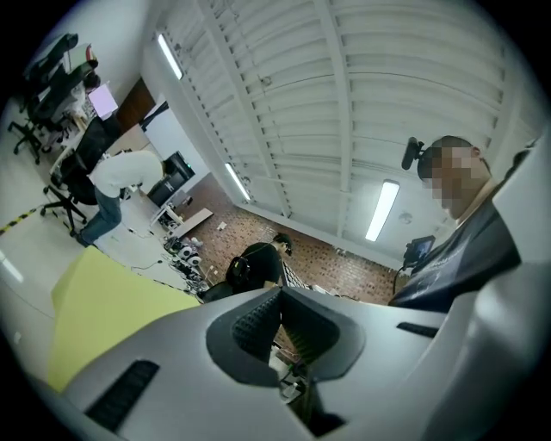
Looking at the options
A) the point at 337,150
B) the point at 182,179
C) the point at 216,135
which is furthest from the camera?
the point at 182,179

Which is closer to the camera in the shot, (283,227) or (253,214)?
(283,227)

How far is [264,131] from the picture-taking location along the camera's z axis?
6.856 ft

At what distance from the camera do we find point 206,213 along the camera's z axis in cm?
501.7

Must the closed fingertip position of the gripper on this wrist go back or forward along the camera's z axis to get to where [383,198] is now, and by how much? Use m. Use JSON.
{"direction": "forward", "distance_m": 1.195}

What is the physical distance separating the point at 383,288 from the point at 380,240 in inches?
38.12

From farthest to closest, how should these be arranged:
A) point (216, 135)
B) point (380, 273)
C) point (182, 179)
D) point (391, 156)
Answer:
point (182, 179) → point (216, 135) → point (380, 273) → point (391, 156)

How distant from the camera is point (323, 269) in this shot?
8.413 ft

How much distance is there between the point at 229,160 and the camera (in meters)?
3.434

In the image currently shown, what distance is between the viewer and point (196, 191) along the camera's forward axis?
703.8cm

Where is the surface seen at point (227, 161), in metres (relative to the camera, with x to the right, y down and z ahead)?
(-1.448, -1.744, 3.411)

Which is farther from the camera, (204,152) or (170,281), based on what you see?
(204,152)

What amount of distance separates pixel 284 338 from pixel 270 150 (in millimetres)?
3594

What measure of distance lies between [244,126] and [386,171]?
262.6 centimetres

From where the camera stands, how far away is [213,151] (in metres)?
3.254

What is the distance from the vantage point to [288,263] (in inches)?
113.24

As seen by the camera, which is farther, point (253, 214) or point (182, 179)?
point (182, 179)

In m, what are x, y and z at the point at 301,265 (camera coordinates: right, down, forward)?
(0.517, 0.959, 2.758)

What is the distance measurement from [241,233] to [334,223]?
2636mm

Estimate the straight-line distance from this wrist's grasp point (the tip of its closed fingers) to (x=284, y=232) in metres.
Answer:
3.354

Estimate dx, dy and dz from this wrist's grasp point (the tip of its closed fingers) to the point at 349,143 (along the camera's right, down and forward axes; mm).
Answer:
(885, -1036, 1251)

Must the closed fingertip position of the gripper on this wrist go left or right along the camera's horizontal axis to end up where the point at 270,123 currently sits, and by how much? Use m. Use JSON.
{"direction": "left", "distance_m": 0.133}

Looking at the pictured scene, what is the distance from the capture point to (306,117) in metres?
1.521

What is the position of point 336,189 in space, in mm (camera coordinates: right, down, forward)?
(1000, -557, 2108)

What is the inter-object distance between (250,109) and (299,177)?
1.521 metres

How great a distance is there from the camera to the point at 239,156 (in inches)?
121.48

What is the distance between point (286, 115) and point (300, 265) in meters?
2.828
